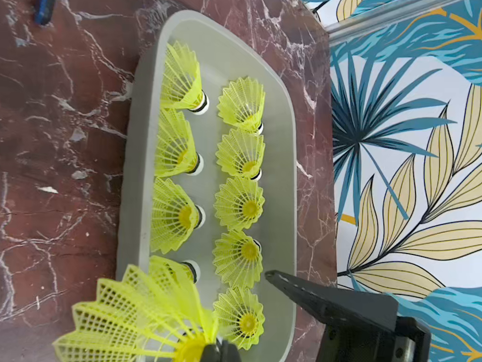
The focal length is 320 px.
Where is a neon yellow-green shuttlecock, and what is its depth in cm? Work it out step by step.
Position in the image: (236, 250)
Edges: (214, 259), (261, 259)
Span in the image = 261 − 214 = 47 px
Actual span ≈ 5.9 cm
Depth = focal length × actual span ÷ span in the image = 320 × 5.9 ÷ 47 = 40.2 cm
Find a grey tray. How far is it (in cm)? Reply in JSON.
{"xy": [227, 58], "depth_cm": 37.6}
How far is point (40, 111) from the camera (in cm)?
24.7
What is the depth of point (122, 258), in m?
0.266
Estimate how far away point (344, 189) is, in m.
0.781
